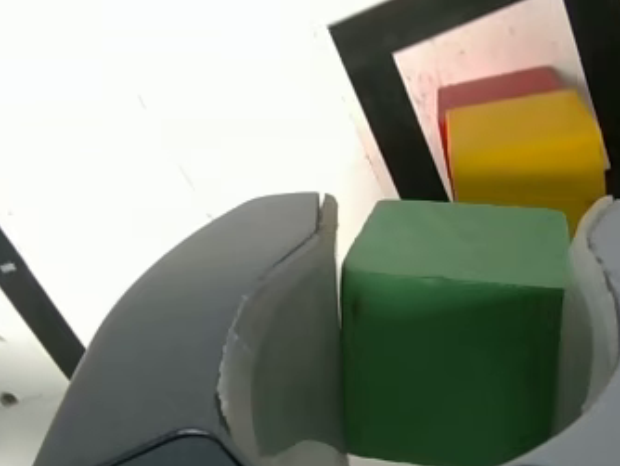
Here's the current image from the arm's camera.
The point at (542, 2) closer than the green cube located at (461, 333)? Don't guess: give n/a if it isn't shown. No
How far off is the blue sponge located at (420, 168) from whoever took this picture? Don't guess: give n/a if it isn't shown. n/a
